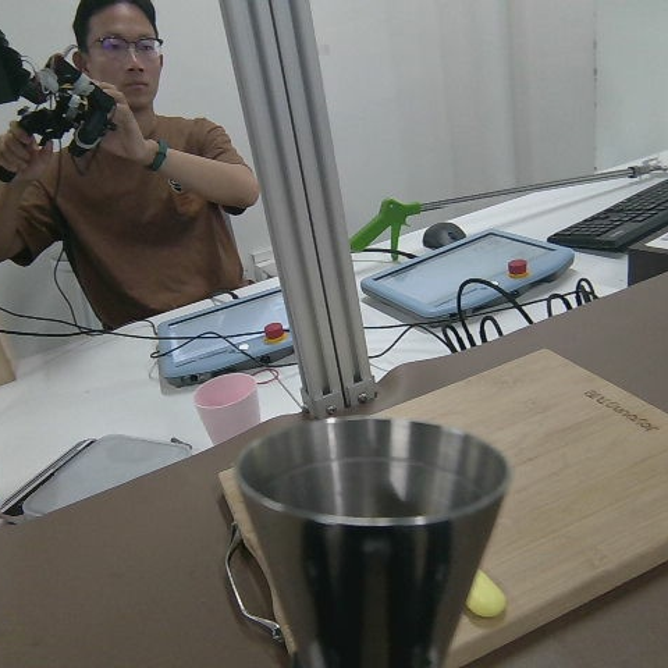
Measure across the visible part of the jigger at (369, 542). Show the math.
Real size ≈ 4.9 cm
Edges: (259, 542), (486, 542)
Size in the image = 486 - 259 = 227 px
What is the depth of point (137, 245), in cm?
139.8
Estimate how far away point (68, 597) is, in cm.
46.6
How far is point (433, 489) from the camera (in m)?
0.17
